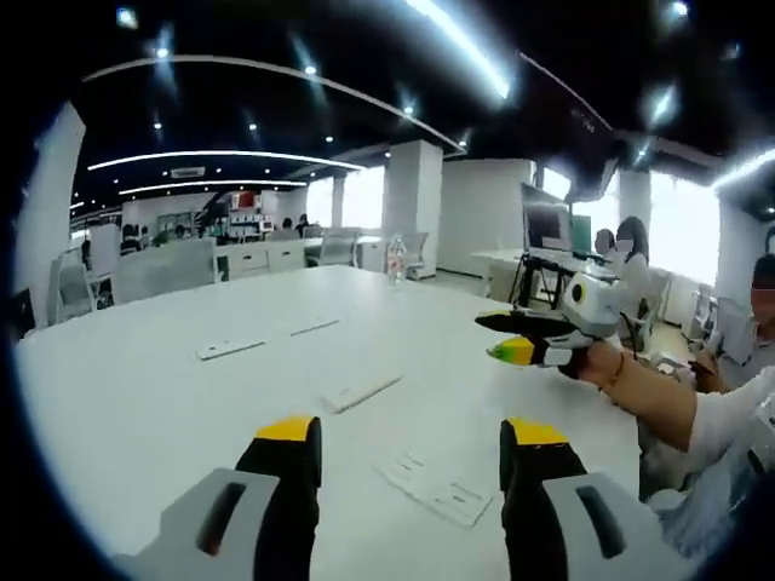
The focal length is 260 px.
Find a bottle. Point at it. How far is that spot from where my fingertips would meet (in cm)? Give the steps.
Where the fingertips would meet: at (400, 397), depth ~ 12.4 cm
Bottle: at (396, 271), depth ~ 83.6 cm
Ahead = object depth - fingertip depth = 83.6 - 12.4 = 71.2 cm
Right of the fingertips ~ -2.7 cm
Down from the fingertips ~ -13.9 cm
Total distance = sqrt(ahead**2 + right**2 + down**2) = sqrt(71.2**2 + (-2.7)**2 + (-13.9)**2) = 72.6 cm
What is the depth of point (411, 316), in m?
0.645
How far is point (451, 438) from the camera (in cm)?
24.1
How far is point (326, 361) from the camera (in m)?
0.396
